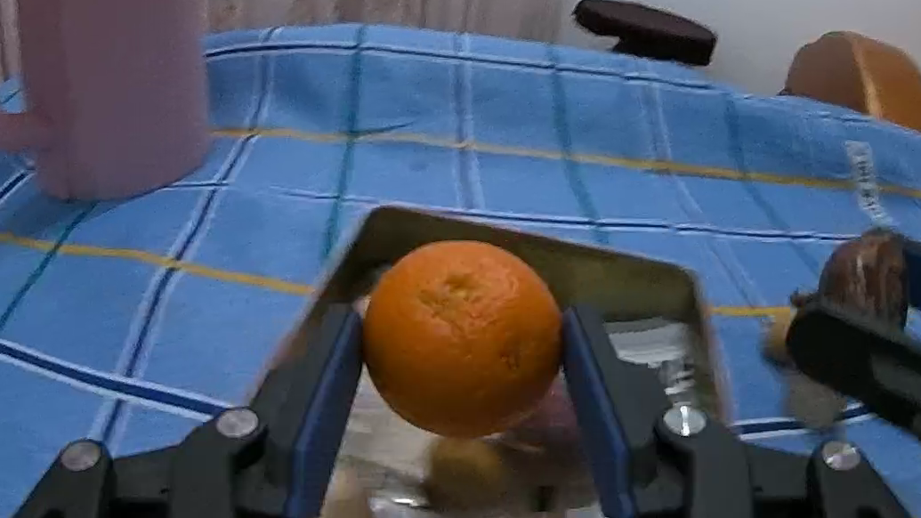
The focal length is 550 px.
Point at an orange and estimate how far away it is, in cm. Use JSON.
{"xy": [459, 325], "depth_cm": 10.7}
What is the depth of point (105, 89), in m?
0.258
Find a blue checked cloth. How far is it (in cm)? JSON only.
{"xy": [118, 325], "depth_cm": 19.8}
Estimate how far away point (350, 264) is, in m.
0.212
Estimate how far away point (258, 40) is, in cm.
40.9
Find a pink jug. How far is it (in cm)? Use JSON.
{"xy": [113, 120], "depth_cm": 26.8}
